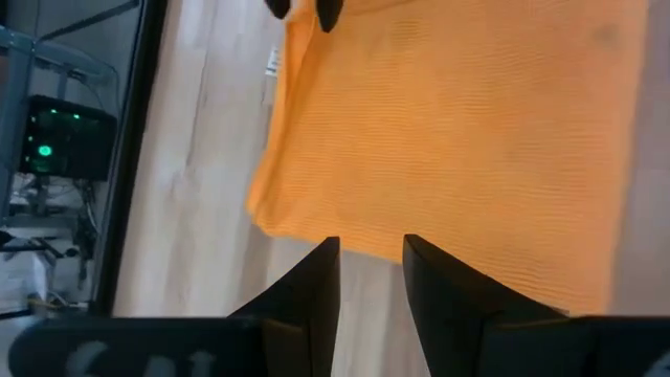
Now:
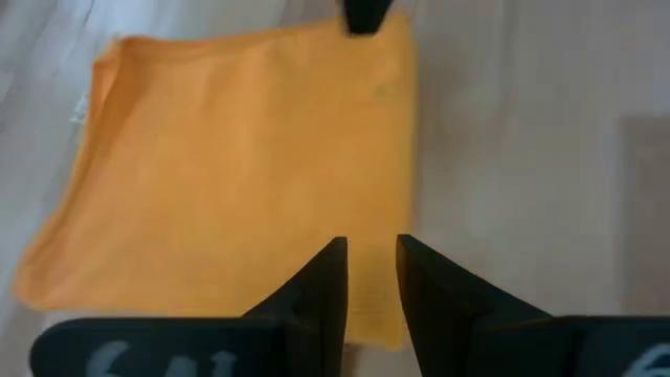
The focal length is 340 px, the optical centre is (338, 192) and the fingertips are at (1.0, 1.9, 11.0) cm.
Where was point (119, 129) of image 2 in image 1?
[310, 79]
